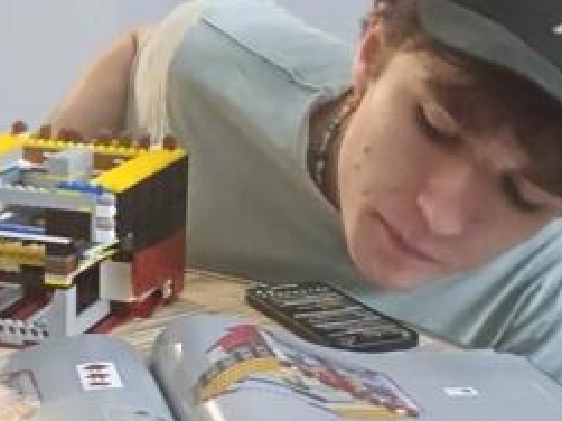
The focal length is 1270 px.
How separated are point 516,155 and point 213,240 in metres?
0.61

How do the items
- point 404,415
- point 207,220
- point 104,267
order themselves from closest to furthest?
point 404,415 → point 104,267 → point 207,220

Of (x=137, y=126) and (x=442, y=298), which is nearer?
(x=442, y=298)

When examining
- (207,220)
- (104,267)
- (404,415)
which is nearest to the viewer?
(404,415)

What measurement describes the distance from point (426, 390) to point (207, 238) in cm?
41

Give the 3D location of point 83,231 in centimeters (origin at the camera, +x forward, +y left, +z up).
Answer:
(86, 13, -1)

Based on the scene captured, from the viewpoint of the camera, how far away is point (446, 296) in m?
1.08

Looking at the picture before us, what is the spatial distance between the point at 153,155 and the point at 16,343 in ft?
0.59

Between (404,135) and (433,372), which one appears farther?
(433,372)

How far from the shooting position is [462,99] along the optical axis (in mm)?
601

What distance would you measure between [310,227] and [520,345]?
0.20 metres

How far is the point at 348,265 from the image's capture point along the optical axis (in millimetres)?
1062

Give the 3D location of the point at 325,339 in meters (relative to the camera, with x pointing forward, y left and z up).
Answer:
(0.91, -0.03, -0.09)

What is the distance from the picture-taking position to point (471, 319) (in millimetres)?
1091

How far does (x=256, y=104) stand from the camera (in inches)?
46.0

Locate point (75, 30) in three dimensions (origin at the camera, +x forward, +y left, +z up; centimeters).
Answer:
(247, 40, 35)

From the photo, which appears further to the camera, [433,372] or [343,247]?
[343,247]

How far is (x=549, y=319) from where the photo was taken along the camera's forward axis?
1034 millimetres

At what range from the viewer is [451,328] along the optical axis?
3.60 feet

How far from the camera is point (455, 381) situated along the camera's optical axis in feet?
2.73

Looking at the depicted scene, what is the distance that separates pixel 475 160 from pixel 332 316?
36cm

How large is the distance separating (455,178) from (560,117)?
60 millimetres

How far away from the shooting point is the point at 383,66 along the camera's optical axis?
0.70m
